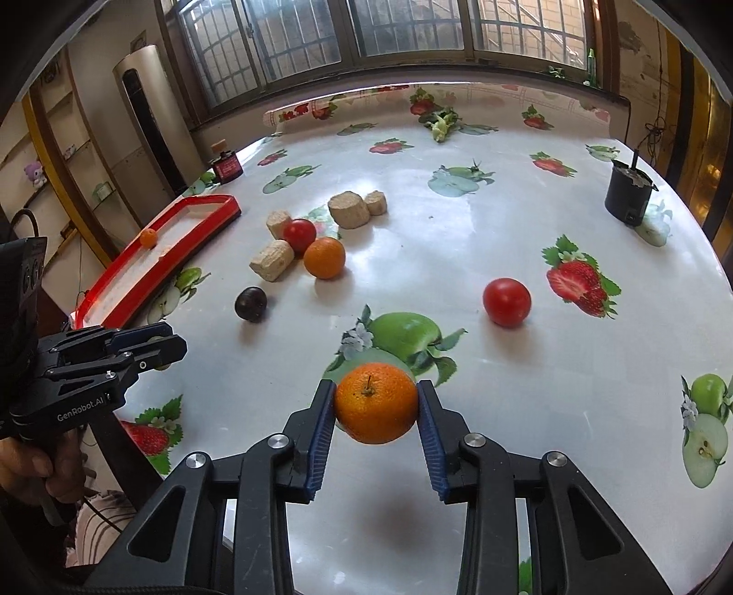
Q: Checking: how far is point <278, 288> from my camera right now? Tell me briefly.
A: I'd estimate 9.4 inches.
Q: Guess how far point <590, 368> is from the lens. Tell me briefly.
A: The depth is 5.6 inches.
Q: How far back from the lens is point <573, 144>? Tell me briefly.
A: Maybe 14.8 inches.
